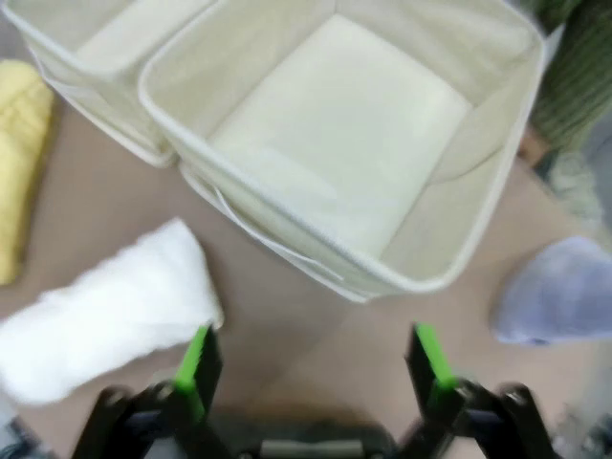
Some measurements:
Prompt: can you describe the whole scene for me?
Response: two cream fabric bins sit on a brownish surface, with rolled or bunched cloths in white, yellow and lavender-blue around them. something dark green and knitted-looking is in the top right corner. black gripper fingers with bright green tips reach in from the bottom.

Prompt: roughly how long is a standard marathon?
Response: about 42 kilometres

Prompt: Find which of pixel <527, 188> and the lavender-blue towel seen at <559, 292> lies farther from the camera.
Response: Pixel <527, 188>, it's more distant.

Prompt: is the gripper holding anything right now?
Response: no, its fingers are open with nothing between them.

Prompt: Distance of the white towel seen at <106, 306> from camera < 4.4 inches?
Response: No.

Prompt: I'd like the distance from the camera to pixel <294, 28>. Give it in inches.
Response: Roughly 11.9 inches from the viewpoint.

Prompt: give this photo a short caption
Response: rolled cloths around empty fabric bins

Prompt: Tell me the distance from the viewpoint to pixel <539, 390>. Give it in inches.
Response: It's 12.8 inches away.

